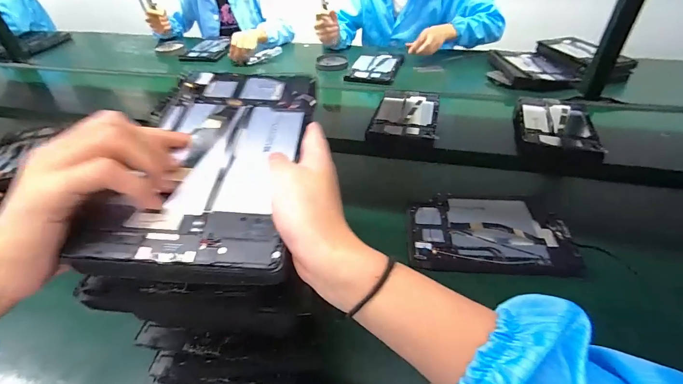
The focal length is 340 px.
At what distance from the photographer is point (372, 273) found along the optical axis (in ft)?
0.672

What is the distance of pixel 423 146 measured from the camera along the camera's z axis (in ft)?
2.605

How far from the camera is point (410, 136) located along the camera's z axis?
793 mm

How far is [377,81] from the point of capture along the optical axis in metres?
1.094

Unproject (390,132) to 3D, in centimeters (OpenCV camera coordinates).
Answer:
(11.7, -14.0, 80.3)

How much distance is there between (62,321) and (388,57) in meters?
1.157

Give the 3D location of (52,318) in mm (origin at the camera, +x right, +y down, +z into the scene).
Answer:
(-413, 181, 485)

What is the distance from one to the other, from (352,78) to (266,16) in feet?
2.466

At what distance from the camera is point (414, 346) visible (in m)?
0.211

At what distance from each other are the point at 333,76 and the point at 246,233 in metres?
1.074

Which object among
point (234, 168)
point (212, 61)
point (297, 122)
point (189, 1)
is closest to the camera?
point (234, 168)

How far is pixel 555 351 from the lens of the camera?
0.189 m

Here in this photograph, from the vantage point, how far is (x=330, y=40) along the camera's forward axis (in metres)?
1.200

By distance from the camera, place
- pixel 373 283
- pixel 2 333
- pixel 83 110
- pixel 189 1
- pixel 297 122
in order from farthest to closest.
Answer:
pixel 83 110 > pixel 189 1 > pixel 2 333 > pixel 297 122 > pixel 373 283

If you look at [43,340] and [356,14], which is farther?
[356,14]

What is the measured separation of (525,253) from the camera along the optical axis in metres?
0.505

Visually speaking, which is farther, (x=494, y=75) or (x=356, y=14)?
(x=356, y=14)

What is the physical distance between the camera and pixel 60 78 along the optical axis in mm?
1689

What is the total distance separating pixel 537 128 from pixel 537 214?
0.343 metres

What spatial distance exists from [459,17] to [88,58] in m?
1.859

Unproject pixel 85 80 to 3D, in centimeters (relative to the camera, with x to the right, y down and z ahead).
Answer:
(-137.1, -59.8, 181.2)

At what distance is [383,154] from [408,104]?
193 millimetres

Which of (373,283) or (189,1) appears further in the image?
(189,1)
